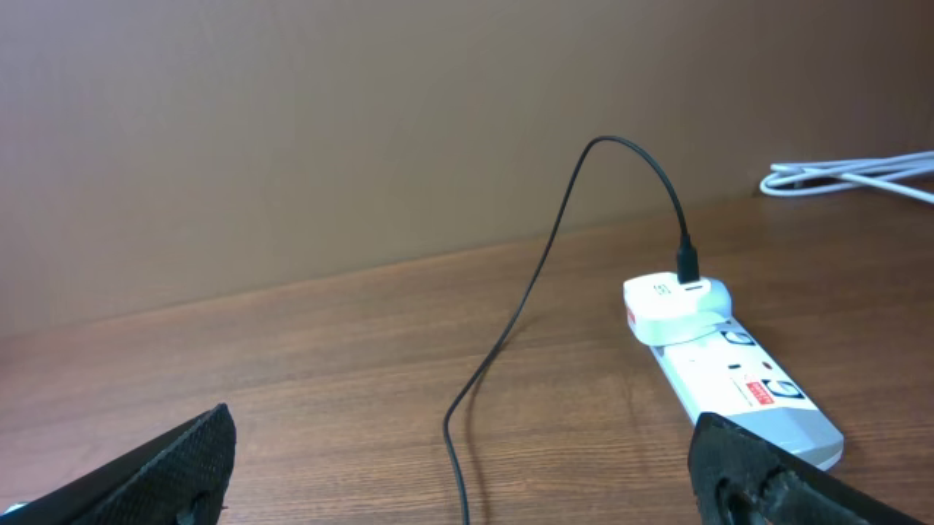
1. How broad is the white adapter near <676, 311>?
It's about 6.9 cm across.
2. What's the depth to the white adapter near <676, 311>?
Roughly 33.1 cm from the viewpoint.
